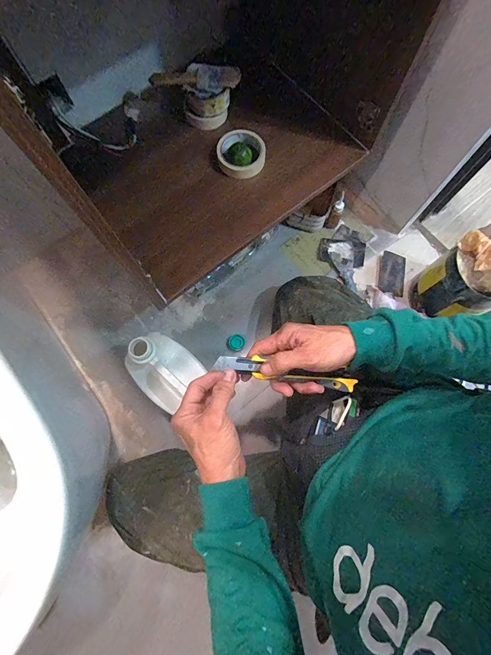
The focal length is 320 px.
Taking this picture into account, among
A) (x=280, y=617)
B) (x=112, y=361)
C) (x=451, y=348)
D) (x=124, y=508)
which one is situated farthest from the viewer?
(x=112, y=361)

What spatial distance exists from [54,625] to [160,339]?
2.080 feet

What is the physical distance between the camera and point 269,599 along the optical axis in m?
0.314

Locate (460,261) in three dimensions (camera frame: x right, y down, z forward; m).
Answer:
(0.441, -0.136, 0.666)

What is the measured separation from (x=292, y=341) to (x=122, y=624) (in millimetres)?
760

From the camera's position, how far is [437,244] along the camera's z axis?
905mm

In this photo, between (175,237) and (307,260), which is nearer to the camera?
(175,237)

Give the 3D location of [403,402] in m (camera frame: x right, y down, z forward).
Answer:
(0.217, 0.103, 0.446)

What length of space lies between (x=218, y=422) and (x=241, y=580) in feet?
0.476

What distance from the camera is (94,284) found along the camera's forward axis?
2.798 feet

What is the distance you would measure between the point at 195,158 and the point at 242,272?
0.288 m

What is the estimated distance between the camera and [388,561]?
0.306 metres

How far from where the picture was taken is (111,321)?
836 mm

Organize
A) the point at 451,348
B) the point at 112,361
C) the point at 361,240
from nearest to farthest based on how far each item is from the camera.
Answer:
the point at 451,348
the point at 112,361
the point at 361,240

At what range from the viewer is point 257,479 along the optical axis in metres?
0.513

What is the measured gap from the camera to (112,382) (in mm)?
801

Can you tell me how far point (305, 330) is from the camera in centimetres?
37.9

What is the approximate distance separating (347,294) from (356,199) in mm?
380

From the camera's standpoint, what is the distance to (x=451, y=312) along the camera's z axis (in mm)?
756

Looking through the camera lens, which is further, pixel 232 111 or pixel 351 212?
pixel 351 212

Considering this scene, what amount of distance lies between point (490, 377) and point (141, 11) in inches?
31.72

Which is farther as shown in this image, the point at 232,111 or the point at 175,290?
the point at 175,290

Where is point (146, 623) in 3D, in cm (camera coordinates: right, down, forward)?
(-21.3, 63.5, 69.8)
